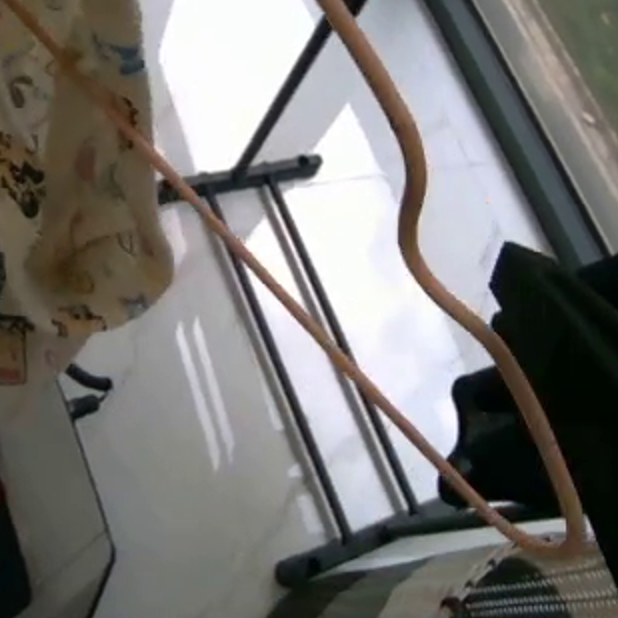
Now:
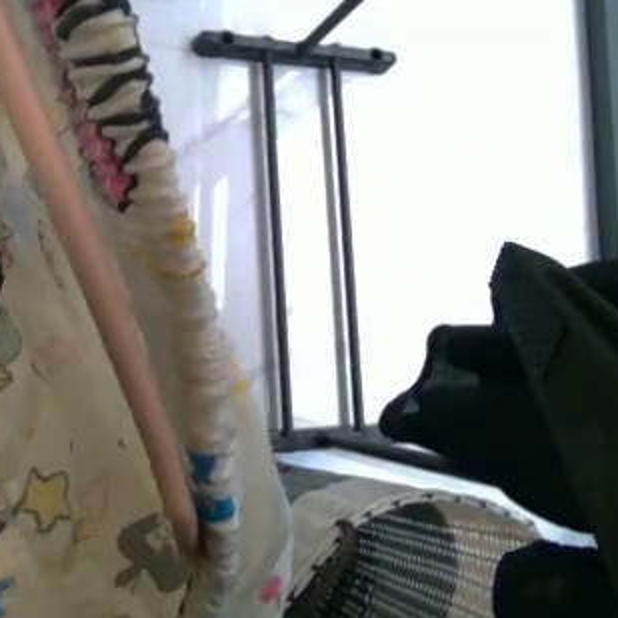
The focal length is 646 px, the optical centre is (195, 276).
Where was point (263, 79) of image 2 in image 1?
[210, 209]
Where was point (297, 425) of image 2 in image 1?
[354, 528]
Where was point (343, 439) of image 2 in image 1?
[403, 526]
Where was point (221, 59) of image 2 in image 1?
[167, 204]
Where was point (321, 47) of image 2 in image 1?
[252, 168]
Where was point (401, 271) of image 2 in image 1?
[394, 345]
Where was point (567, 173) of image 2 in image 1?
[502, 214]
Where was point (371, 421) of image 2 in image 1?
[425, 497]
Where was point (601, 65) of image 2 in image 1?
[492, 117]
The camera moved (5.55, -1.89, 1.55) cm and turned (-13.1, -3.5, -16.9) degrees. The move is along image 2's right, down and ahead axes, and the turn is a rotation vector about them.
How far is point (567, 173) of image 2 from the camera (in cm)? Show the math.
Match in image 1: (502, 214)
Lens distortion: small
Without the rotation = (502, 214) rotated by (13.1, 3.5, 16.9) degrees = (590, 163)
Shift in x = 590 - 567 = 23 px
Pixels from centre = 590 - 195 = 395 px
Depth = (focal length * move right - pixels from centre * move ahead) / shift = (646 * 5.55 - 395 * 1.55) / 23 = (3585.3 - 612.25) / 23 = 2973.05 / 23 = 129.3 cm
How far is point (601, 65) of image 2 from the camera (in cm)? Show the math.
Match in image 1: (492, 117)
Lens distortion: too large to triangulate
Depth ≈ 134.3 cm
